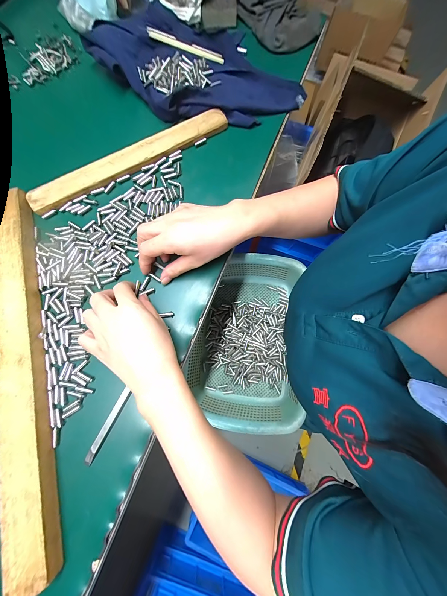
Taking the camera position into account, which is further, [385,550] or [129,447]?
[129,447]

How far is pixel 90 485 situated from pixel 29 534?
0.06m

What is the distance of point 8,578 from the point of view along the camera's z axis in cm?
20.4

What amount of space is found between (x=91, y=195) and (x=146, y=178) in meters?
0.09

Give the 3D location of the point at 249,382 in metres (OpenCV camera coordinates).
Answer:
(0.052, 0.170, 0.437)

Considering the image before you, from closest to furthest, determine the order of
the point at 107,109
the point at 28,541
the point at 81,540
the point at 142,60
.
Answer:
the point at 28,541 < the point at 81,540 < the point at 142,60 < the point at 107,109

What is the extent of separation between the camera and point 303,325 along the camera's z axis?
0.25 metres

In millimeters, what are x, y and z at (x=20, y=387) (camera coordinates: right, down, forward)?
(-228, 101, 243)

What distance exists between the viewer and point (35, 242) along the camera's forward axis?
0.30m

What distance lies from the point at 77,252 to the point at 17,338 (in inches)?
4.90

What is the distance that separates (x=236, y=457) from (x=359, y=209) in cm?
31.0

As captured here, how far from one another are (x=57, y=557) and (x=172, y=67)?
66.2 centimetres

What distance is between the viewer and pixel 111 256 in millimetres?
300

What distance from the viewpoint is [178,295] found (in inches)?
11.63

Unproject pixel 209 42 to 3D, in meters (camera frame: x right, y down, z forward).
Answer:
(-0.024, -0.428, 0.364)

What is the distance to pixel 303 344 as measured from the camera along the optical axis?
24.3cm

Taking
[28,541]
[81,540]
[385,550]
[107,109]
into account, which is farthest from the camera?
[107,109]

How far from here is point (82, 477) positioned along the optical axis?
0.797ft

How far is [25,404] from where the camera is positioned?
0.786 feet

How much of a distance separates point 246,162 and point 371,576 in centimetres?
46.0

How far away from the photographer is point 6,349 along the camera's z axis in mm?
249

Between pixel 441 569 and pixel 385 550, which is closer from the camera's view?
pixel 441 569
